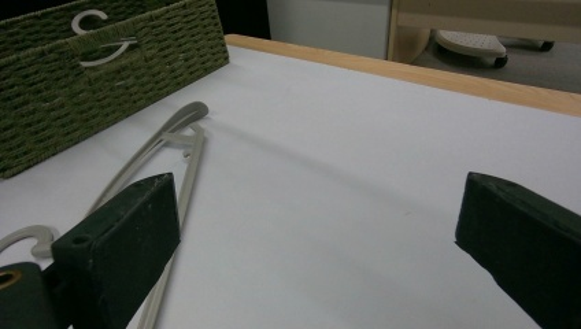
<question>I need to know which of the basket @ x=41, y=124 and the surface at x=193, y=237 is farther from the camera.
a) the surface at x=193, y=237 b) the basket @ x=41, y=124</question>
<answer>b</answer>
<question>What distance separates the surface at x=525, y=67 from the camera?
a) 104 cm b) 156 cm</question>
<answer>b</answer>
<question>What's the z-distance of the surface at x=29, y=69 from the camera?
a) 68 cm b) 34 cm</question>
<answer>b</answer>
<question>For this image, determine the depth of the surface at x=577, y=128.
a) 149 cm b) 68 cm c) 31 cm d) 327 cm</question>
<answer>c</answer>
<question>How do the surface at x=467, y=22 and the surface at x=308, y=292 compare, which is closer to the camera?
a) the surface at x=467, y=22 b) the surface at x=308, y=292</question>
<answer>b</answer>
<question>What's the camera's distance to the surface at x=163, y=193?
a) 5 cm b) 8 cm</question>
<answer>b</answer>
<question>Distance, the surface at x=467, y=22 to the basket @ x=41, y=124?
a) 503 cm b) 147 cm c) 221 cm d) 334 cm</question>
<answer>b</answer>
